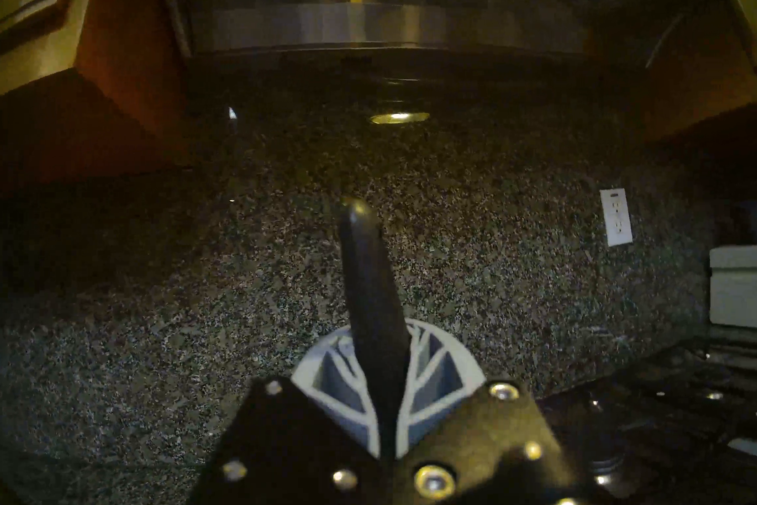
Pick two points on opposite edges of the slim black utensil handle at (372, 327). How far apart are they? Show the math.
Actual span ≈ 1.8 cm
Endpoints: (351, 332), (405, 321)
Apparent span = √((405 − 351)² + (332 − 321)²) = 55 px
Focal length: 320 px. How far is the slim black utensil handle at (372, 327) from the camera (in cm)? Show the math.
Distance from the camera = focal length × actual span / apparent span = 320 × 1.8 / 55 = 10.5 cm
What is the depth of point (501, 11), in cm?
49.1
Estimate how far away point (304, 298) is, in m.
0.479
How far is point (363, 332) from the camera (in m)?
0.101
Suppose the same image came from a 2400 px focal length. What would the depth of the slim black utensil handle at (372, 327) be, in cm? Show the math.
Distance from the camera = focal length × actual span / apparent span = 2400 × 1.8 / 55 = 78.5 cm
